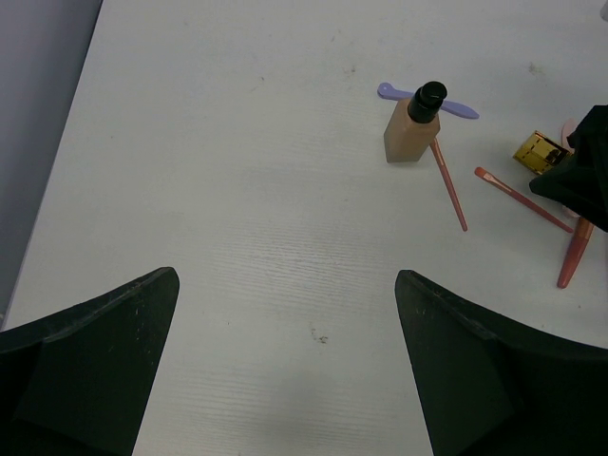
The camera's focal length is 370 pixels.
(1) What's the camera depth reading for the spot at pixel (599, 87), in centimetres? Number only.
Solution: 37.7
(2) What's the camera depth reading for the spot at pixel (79, 71), in centimetres? Number only.
Solution: 41.2
(3) What's the camera depth reading for the spot at pixel (559, 261), in centimetres? Number only.
Solution: 33.6
